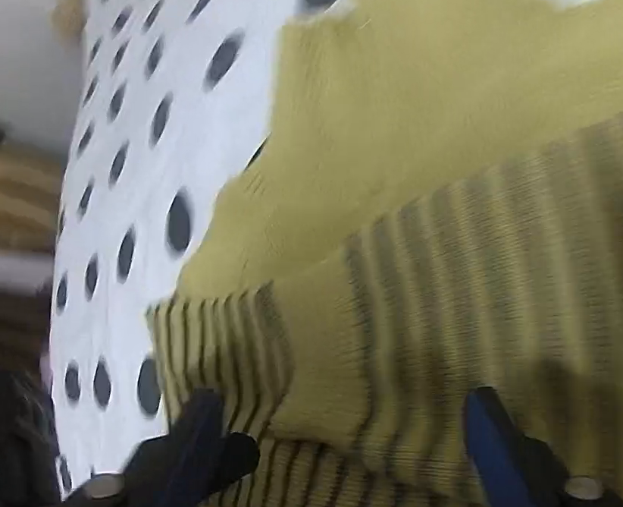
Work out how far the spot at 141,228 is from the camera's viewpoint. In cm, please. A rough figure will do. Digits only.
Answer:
49
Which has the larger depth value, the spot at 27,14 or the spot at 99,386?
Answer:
spot at 27,14
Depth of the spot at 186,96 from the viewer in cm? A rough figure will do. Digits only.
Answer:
47
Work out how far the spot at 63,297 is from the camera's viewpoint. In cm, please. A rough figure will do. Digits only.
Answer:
72
